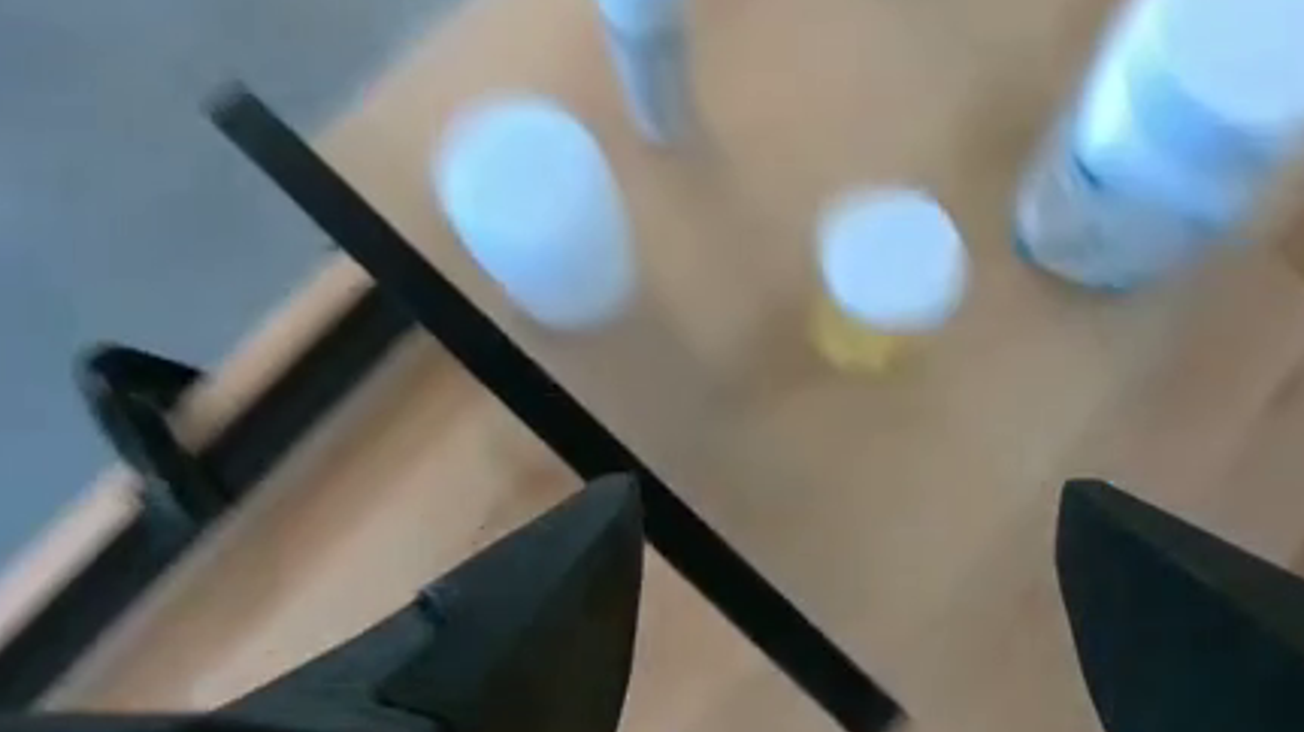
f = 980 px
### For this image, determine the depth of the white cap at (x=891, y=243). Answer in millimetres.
Close to 185 millimetres.

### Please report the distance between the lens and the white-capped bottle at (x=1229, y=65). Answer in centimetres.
The depth is 17.2 centimetres.

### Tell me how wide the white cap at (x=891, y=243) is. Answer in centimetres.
My estimate is 2.7 centimetres.

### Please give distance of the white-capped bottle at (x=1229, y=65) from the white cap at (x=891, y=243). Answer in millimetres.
Best guess: 67 millimetres.

